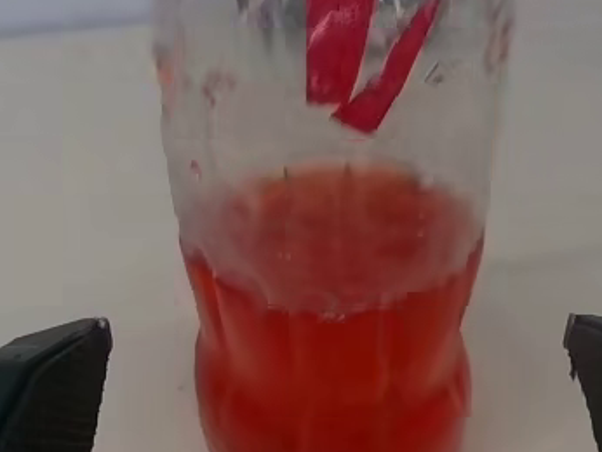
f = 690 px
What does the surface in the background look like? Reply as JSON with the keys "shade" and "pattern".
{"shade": "pale off-white", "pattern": "mostly plain"}
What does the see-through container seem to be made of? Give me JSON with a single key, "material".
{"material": "clear plastic"}
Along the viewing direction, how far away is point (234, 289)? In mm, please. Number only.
124
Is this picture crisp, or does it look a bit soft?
A bit soft and blurry
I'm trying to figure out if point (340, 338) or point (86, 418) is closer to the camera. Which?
point (86, 418)
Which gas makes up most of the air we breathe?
Nitrogen
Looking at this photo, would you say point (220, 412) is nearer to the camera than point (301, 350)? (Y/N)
N
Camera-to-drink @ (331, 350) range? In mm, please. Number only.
123
